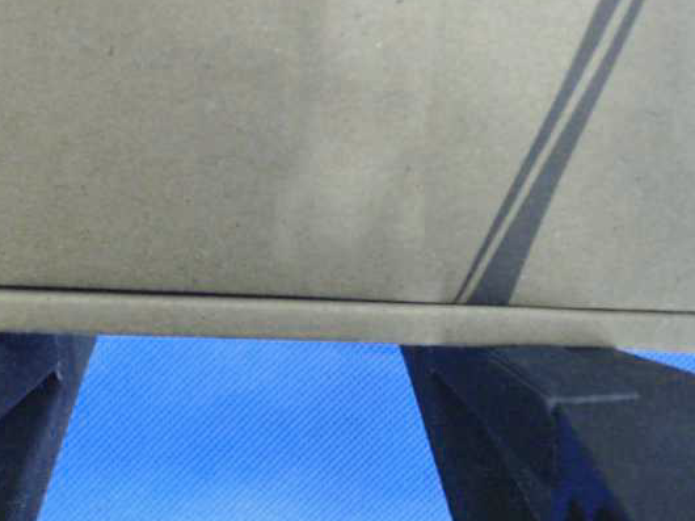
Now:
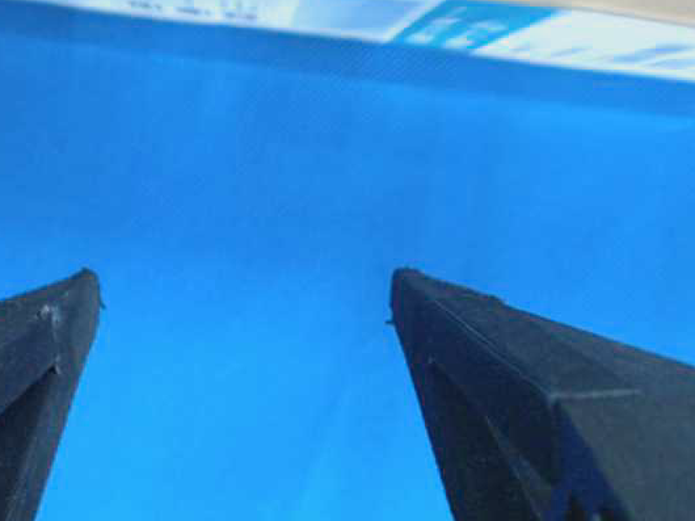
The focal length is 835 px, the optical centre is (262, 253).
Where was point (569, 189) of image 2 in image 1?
hidden
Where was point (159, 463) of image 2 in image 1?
out of view
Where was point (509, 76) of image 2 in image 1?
hidden
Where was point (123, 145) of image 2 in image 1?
hidden
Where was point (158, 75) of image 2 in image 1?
hidden
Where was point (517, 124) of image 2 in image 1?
hidden
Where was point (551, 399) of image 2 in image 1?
on the gripper
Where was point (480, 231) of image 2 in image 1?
hidden
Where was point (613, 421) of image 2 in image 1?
on the gripper
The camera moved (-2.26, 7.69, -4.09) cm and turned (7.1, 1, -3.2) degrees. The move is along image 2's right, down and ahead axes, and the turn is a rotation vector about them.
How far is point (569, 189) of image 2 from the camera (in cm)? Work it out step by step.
Match in image 1: hidden, so can't triangulate
Estimated depth: about 22.6 cm
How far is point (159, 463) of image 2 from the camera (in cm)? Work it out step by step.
Match in image 1: out of view, so can't triangulate
Estimated depth: about 23.6 cm
